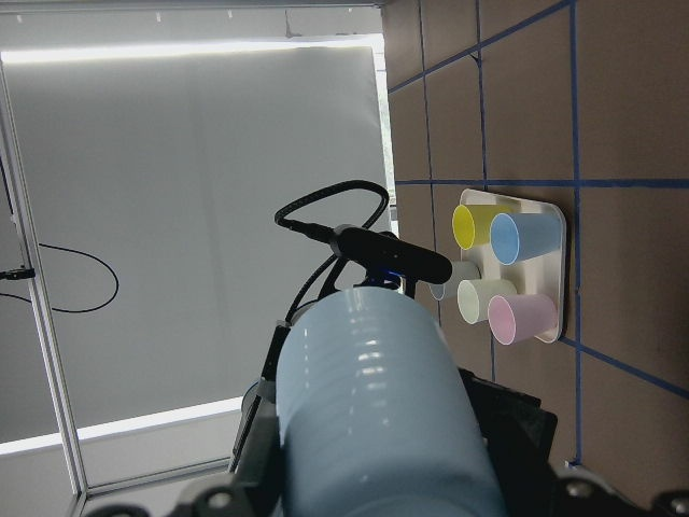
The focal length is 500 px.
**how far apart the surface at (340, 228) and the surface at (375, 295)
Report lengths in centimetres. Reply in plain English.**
Just about 18.1 centimeters.

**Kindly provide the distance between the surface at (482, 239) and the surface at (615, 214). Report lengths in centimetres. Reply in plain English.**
roughly 23.4 centimeters

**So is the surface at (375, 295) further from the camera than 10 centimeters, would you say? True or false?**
True

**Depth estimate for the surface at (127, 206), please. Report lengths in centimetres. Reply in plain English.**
203.2 centimeters.

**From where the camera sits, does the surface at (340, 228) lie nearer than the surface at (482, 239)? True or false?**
True

